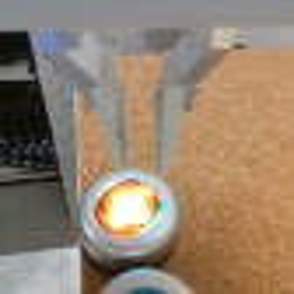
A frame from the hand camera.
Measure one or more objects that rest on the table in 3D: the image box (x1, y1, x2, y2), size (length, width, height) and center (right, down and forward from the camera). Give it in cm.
1. white round container: [80, 168, 178, 270], [6.3, 6.3, 4.1], [-1.2, 5.3, 25.5] cm

